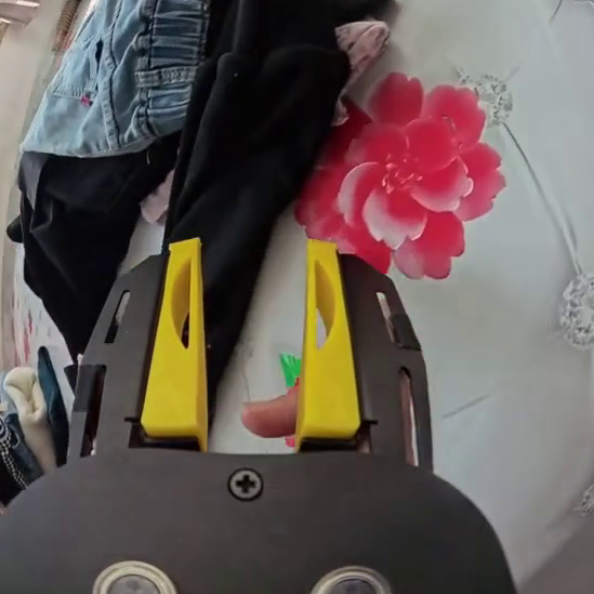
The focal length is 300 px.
The denim garment near (147, 34) and pixel (225, 224) sit about 257 millimetres from each other.
The distance separating pixel (279, 107) and pixel (316, 26) is roughly 86 millimetres.
The estimated depth of the denim garment near (147, 34) from the camera is 235 millimetres.
